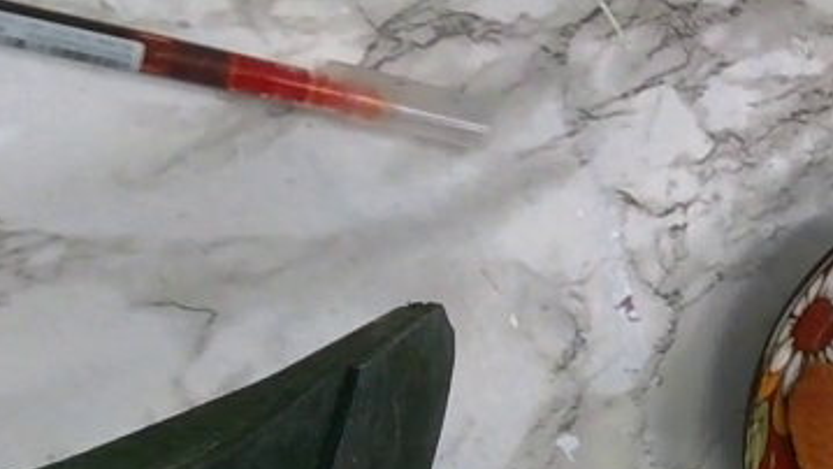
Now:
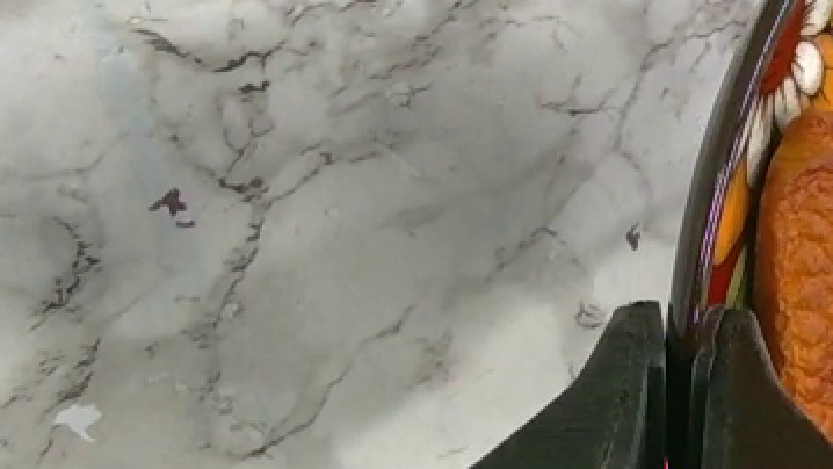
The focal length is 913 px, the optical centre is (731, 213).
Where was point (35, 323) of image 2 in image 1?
[552, 378]
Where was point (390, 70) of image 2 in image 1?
[763, 213]
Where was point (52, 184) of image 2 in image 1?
[566, 289]
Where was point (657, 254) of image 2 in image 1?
out of view
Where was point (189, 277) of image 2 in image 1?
[633, 355]
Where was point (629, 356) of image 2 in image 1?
on the gripper
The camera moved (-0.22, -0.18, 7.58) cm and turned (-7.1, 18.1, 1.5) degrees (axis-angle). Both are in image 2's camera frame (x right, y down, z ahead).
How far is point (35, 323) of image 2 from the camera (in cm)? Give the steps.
In image 1: (552, 378)
Lens distortion: too large to triangulate
Depth ≈ 17.6 cm
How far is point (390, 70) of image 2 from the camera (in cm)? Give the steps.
In image 1: (763, 213)
Lens distortion: small
Corrected for the turn = (763, 213) rotated by (7.1, -18.1, -1.5) degrees = (465, 99)
Disparity in x = 465 - 390 = 75 px
Pixels from centre = 465 - 731 = -266 px
Depth = (focal length · move right - pixels from centre · move ahead) / disparity = (913 · (-0.22) - (-266) · 7.58) / 75 = (-200.86 - (-2016.28)) / 75 = 1815.42 / 75 = 24.2 cm
